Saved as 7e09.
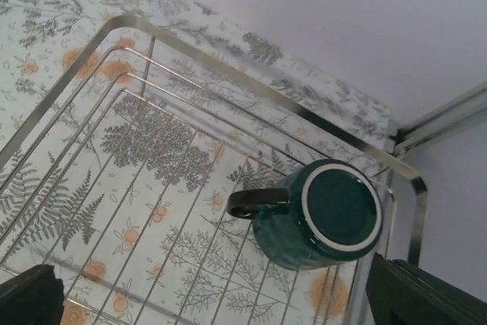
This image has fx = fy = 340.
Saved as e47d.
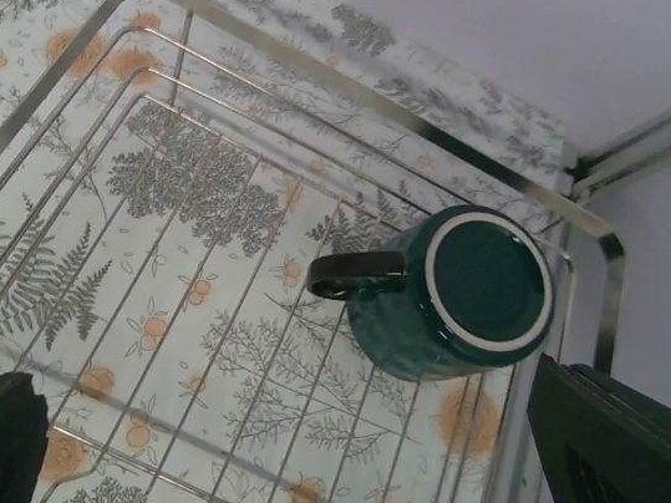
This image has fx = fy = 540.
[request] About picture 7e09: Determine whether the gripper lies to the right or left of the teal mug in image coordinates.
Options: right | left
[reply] left
